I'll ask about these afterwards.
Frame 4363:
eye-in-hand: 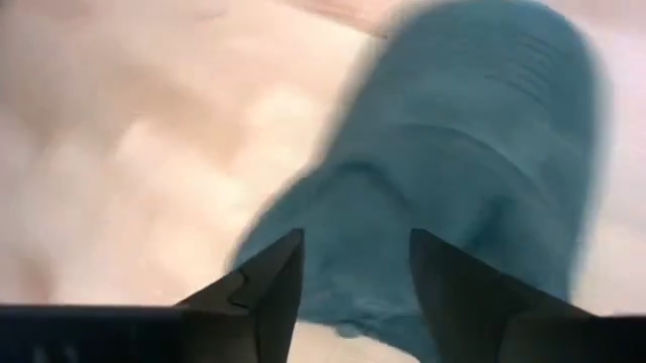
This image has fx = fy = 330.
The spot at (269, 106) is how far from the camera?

264 mm

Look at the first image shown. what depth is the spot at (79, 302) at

317 mm

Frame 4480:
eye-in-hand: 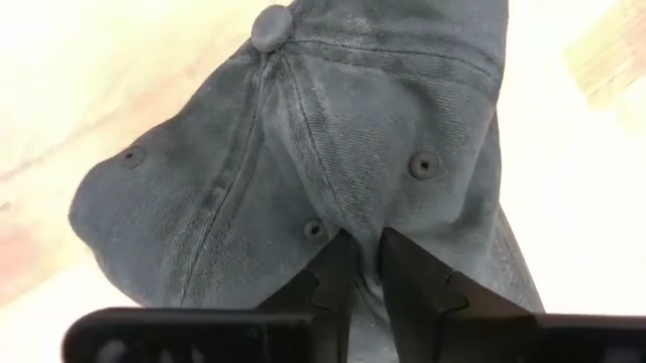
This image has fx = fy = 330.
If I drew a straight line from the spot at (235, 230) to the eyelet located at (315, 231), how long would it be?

28 mm

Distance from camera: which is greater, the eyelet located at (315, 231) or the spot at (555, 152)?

the spot at (555, 152)

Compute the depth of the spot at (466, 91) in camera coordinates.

111 mm

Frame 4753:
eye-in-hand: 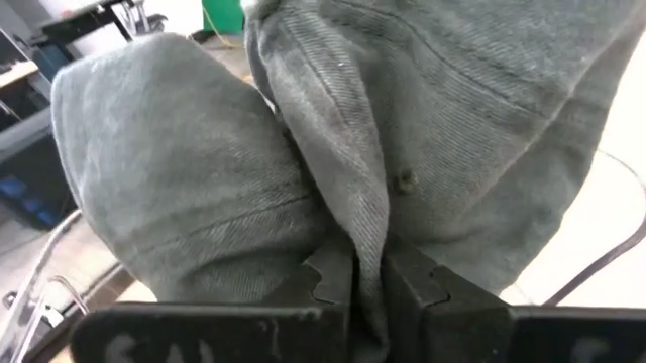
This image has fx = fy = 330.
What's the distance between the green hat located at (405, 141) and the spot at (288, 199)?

41 mm

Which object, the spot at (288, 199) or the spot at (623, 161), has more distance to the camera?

the spot at (623, 161)

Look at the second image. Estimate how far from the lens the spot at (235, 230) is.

113 mm

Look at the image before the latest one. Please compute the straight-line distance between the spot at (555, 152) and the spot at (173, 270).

231 mm

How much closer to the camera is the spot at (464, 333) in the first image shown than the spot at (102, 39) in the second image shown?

86 mm

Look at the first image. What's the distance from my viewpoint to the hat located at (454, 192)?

176 mm

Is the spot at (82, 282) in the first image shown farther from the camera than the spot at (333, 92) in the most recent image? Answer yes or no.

yes

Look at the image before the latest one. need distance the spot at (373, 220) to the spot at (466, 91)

56 mm

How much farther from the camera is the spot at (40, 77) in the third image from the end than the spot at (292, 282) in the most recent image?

291 mm

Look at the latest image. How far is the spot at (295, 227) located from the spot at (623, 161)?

271 mm

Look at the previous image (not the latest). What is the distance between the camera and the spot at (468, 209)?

120 mm

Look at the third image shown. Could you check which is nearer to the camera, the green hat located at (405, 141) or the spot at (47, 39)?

the green hat located at (405, 141)

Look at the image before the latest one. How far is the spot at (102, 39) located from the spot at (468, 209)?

182 mm

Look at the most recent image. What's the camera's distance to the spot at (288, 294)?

62 mm

